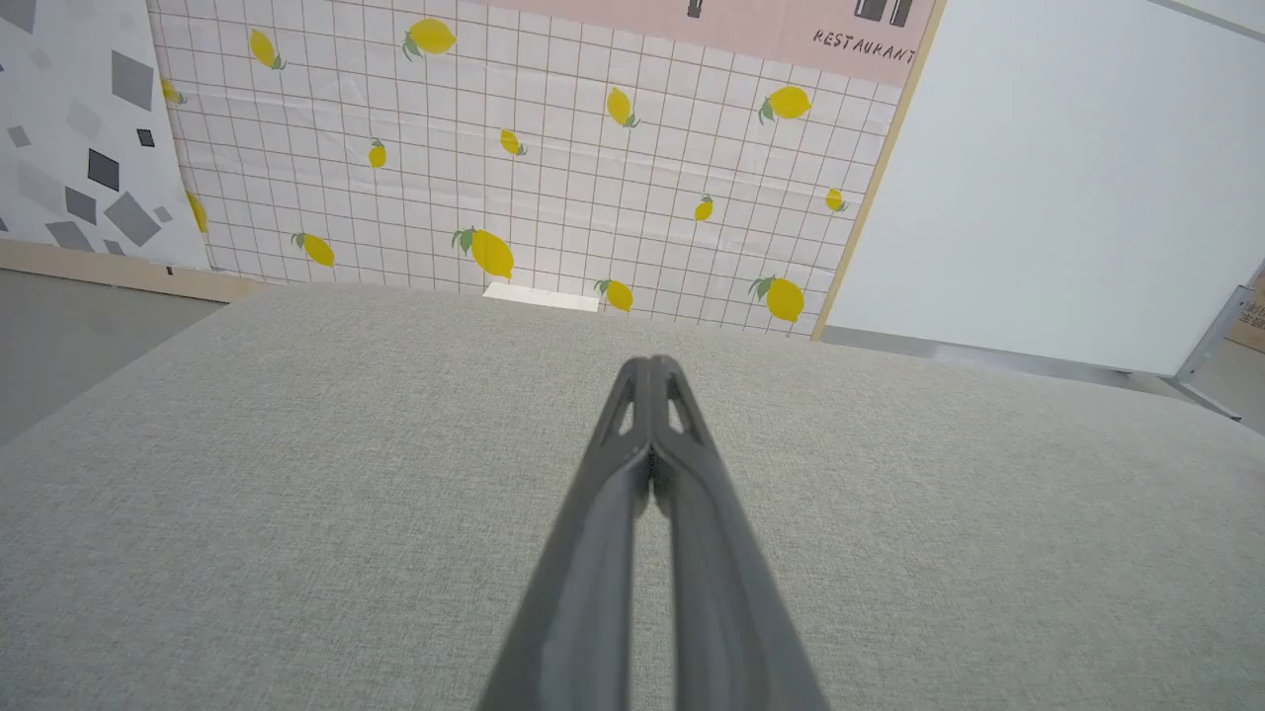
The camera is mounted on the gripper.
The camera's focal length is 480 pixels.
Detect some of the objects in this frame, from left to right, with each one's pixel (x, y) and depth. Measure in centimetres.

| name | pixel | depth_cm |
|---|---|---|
| lemon print backdrop | [685, 176] | 86.9 |
| white board | [1081, 181] | 99.4 |

